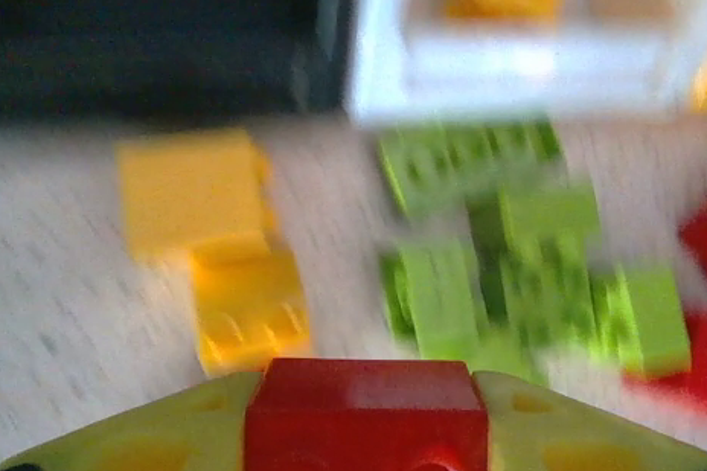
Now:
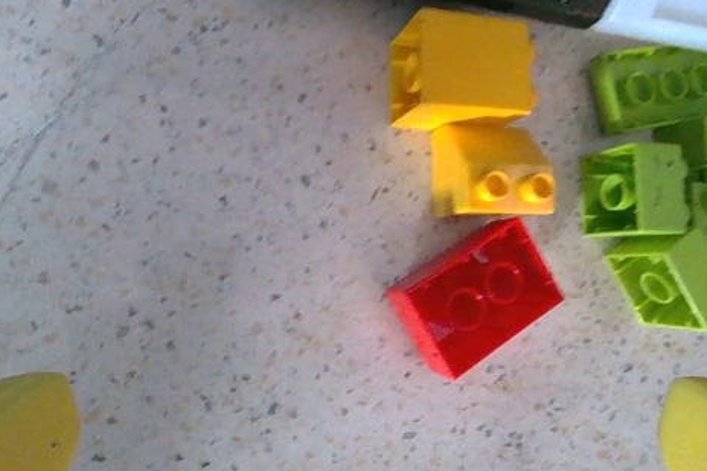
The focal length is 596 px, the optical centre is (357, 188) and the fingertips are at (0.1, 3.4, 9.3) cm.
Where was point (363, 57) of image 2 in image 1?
[103, 191]
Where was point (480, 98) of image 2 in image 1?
[199, 232]
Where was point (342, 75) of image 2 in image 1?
[80, 216]
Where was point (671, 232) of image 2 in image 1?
[457, 342]
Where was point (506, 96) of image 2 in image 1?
[231, 223]
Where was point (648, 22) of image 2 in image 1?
[405, 99]
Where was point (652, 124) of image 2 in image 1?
[450, 204]
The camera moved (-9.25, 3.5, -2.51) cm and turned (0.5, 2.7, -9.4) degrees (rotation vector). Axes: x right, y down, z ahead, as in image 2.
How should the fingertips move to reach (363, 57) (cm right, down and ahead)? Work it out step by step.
Same point in image 1: (103, 191)
Lens distortion: small
Without the rotation = (103, 191) rotated by (-0.5, -2.7, 9.4) degrees = (72, 152)
Shift in x = 72 - 363 = -291 px
Pixels from centre = 72 - 357 = -285 px
Depth = (focal length · move right - pixels from centre · move ahead) / shift = (596 · (-9.25) - (-285) · (-2.51)) / (-291) = (-5513 - 715.35) / (-291) = -6228.35 / (-291) = 21.4 cm
Right of the camera = (x - centre x) · depth / focal length = (363 - 357) · 21.4 / 596 = 0.2 cm
Down from the camera = (y - centre y) · depth / focal length = (57 - 188) · 21.4 / 596 = -4.7 cm
From the fingertips = (right, down, depth) - fingertips = (0.2, -4.7, 21.4) - (0.1, 3.4, 9.3) = (0.1, -8.1, 12.1) cm
Is that point where the fingertips would close? no
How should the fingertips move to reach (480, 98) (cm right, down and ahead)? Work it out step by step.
Same point in image 1: (199, 232)
Lens distortion: small
Without the rotation = (199, 232) rotated by (-0.5, -2.7, 9.4) degrees = (163, 209)
Shift in x = 163 - 480 = -317 px
Pixels from centre = 163 - 357 = -194 px
Depth = (focal length · move right - pixels from centre · move ahead) / shift = (596 · (-9.25) - (-194) · (-2.51)) / (-317) = (-5513 - 486.94) / (-317) = -5999.94 / (-317) = 18.9 cm
Right of the camera = (x - centre x) · depth / focal length = (480 - 357) · 18.9 / 596 = 3.9 cm
Down from the camera = (y - centre y) · depth / focal length = (98 - 188) · 18.9 / 596 = -2.9 cm
From the fingertips = (right, down, depth) - fingertips = (3.9, -2.9, 18.9) - (0.1, 3.4, 9.3) = (3.8, -6.3, 9.6) cm
Is that point where the fingertips would close? no
